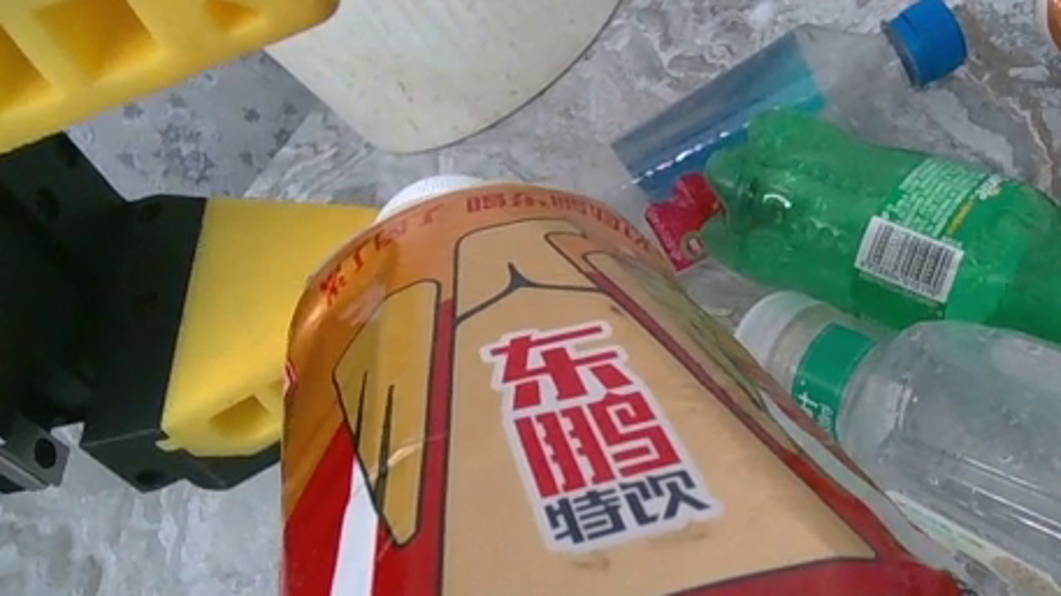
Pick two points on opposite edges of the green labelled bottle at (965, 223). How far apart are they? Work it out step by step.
Physical size ≈ 4.9 cm
Opposite edges: (936, 319), (982, 170)
Size in the image = √((982 − 936)² + (319 − 170)²) = 156 px
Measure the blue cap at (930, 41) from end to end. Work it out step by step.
Physical size ≈ 3.0 cm
Opposite edges: (910, 5), (947, 72)
Size in the image = √((947 − 910)² + (72 − 5)²) = 77 px
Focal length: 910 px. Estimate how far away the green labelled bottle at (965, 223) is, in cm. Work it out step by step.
Depth = focal length × physical size / size in the image = 910 × 4.9 / 156 = 28.6 cm
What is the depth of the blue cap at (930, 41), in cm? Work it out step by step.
Depth = focal length × physical size / size in the image = 910 × 3.0 / 77 = 35.5 cm
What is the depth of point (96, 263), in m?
0.183
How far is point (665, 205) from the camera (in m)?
0.365
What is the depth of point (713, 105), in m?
0.369
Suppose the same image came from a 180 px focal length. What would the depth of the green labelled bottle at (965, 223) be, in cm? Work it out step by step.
Depth = focal length × physical size / size in the image = 180 × 4.9 / 156 = 5.7 cm
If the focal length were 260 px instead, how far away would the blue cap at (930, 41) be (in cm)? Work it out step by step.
Depth = focal length × physical size / size in the image = 260 × 3.0 / 77 = 10.1 cm
